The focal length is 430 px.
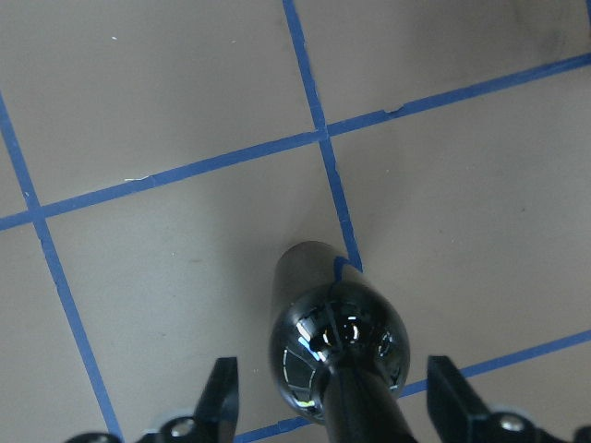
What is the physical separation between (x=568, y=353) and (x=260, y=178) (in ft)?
1.06

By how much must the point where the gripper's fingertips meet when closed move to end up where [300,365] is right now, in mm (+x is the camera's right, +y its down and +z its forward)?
(-11, 10, 42)

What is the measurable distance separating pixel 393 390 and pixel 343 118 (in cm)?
22.0

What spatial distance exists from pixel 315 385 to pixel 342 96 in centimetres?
23.6

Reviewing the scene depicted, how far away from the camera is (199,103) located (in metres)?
0.34

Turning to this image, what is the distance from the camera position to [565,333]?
1.270 ft

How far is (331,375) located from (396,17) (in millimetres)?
287

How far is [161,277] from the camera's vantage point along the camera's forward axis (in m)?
0.36

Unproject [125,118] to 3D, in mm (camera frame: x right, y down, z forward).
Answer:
(-140, -82, 342)

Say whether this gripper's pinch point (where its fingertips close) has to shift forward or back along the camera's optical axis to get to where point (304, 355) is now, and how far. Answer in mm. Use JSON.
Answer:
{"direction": "forward", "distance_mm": 41}

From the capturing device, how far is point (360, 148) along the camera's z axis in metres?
0.35

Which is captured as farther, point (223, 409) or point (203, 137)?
point (203, 137)

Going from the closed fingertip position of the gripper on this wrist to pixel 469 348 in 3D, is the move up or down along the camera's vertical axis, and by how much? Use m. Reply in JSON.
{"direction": "down", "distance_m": 0.057}

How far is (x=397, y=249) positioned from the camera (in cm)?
36.8

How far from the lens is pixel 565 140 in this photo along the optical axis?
1.196ft

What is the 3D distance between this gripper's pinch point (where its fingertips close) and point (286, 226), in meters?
0.21

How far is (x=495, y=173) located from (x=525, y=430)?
11.71 inches

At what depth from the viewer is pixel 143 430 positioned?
14.81 inches

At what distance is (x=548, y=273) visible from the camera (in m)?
0.38

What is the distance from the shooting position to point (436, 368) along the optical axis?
14.3cm

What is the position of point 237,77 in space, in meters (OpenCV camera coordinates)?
(-0.050, -0.115, 0.343)

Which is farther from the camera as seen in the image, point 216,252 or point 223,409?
point 216,252

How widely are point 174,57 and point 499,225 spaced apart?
0.30 meters

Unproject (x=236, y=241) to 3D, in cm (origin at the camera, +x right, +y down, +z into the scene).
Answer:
(-5.3, 1.7, 35.9)
